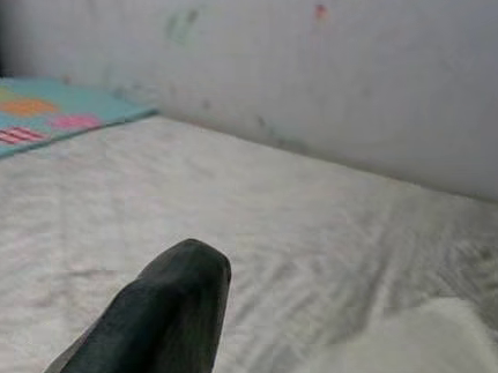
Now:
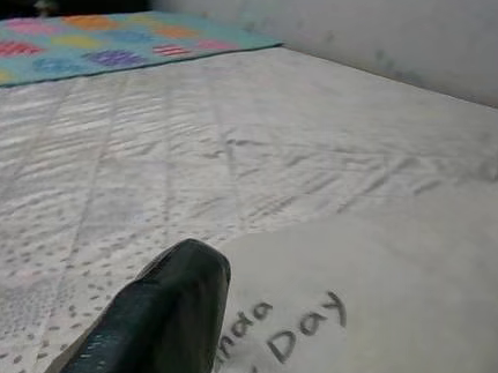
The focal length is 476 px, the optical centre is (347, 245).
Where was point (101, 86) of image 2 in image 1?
out of view
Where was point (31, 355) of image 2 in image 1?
out of view
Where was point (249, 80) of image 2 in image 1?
[110, 170]
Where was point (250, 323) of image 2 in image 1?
out of view
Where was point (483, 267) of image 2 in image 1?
out of view
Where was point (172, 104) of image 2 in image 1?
[7, 223]
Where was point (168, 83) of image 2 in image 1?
[6, 189]
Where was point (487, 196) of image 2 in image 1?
out of view
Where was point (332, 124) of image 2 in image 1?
[201, 225]
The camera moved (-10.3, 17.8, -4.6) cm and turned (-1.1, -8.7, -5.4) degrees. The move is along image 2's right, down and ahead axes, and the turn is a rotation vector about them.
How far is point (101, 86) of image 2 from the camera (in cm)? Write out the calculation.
Same point in image 1: out of view, so can't triangulate
Estimated depth ≈ 98.1 cm
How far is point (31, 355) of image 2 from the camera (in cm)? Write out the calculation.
Same point in image 1: out of view, so can't triangulate
Estimated depth ≈ 39.0 cm
